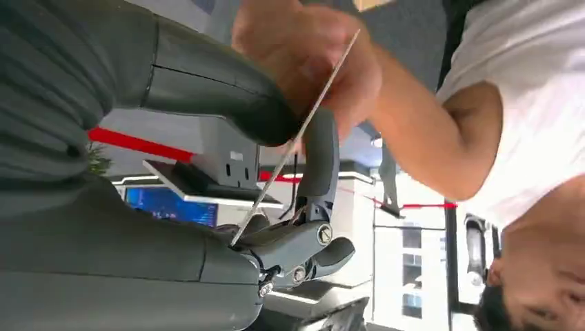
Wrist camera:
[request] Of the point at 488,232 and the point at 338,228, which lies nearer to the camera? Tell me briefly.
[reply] The point at 488,232, I think.
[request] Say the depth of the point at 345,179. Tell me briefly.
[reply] Looks like 18.3 feet.
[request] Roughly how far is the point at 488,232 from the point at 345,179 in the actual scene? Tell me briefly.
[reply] Straight line: 13.2 feet.
